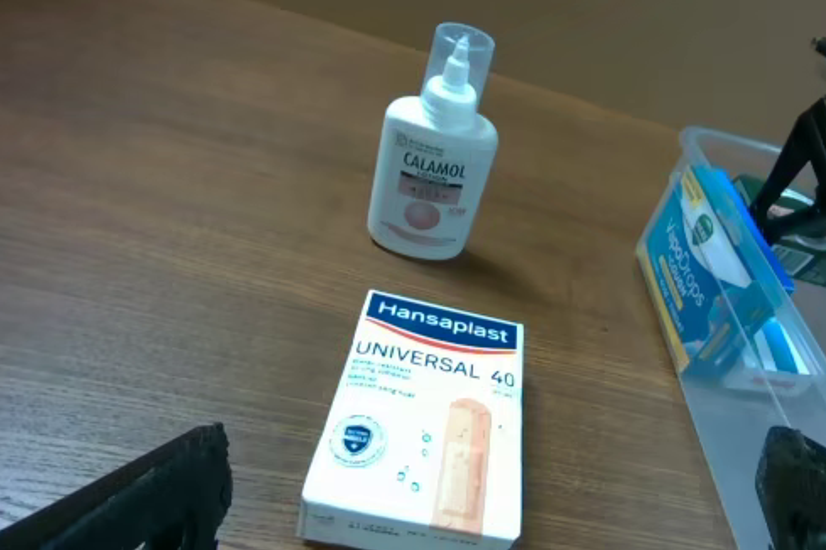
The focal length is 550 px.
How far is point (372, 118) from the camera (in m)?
0.456
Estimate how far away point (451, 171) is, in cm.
29.9
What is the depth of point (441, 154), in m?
0.293
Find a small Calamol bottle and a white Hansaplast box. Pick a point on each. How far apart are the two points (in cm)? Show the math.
Small Calamol bottle: pixel (438, 139), depth ≈ 28.7 cm
White Hansaplast box: pixel (413, 493), depth ≈ 20.3 cm
Gap across the image ≈ 15.0 cm
Depth gap = 28.7 − 20.3 = 8.4 cm
Distance = √(gap across the image² + depth gap²) = √(15.0² + 8.4²) = 17.2 cm
